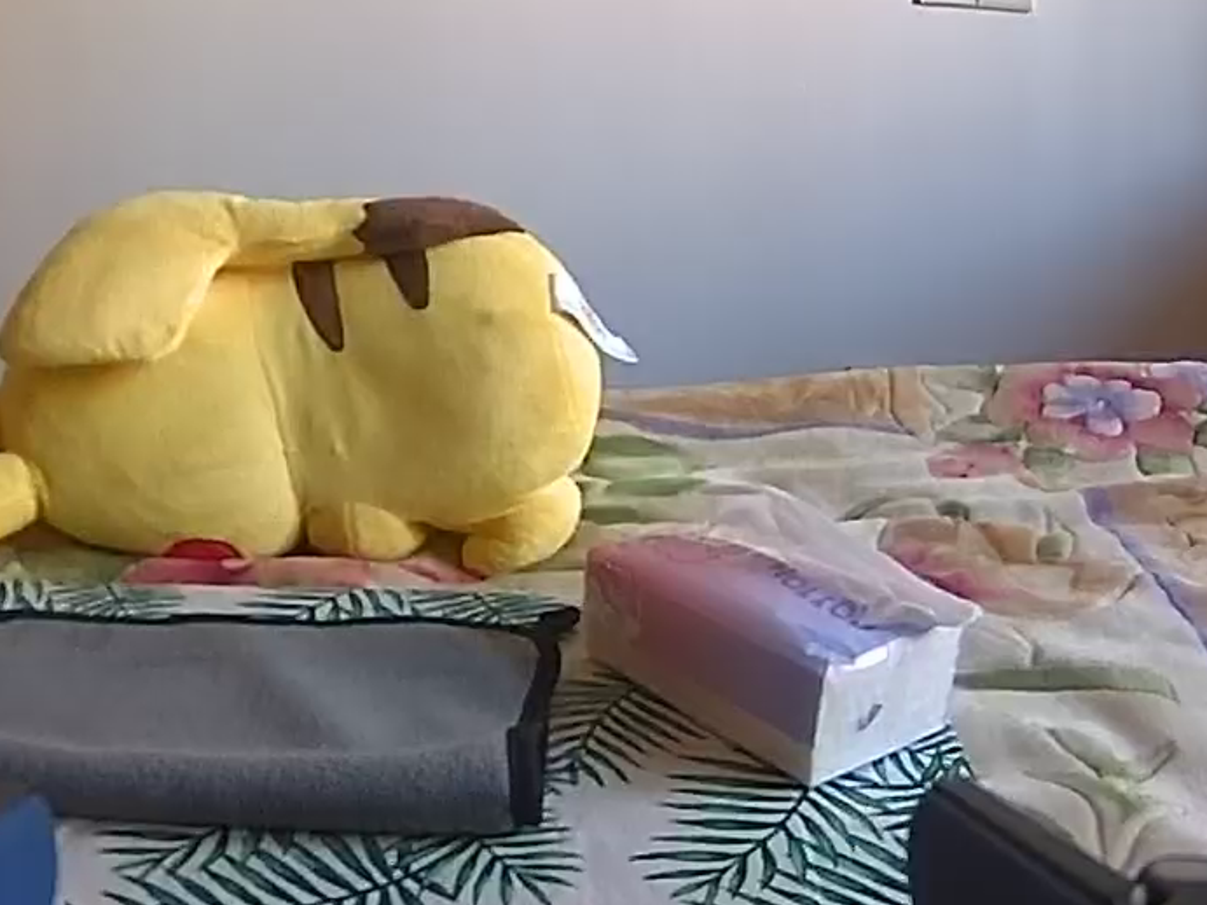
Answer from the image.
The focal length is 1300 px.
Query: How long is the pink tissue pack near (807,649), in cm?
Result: 16cm.
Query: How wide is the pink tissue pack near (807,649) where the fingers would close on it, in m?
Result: 0.10m.
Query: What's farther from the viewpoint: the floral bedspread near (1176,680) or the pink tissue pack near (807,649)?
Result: The floral bedspread.
